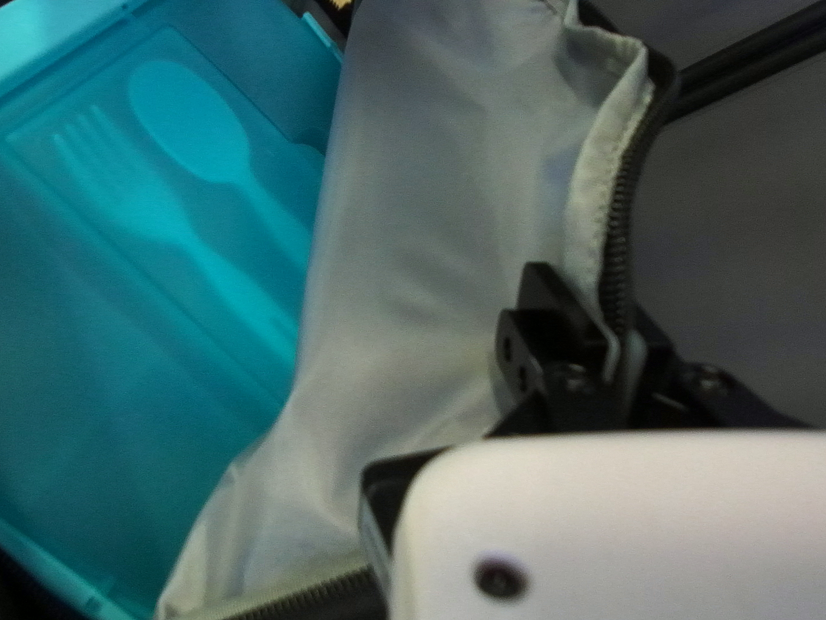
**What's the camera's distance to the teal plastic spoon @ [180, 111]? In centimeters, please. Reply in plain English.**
In this image, the depth of the teal plastic spoon @ [180, 111] is roughly 22.7 centimeters.

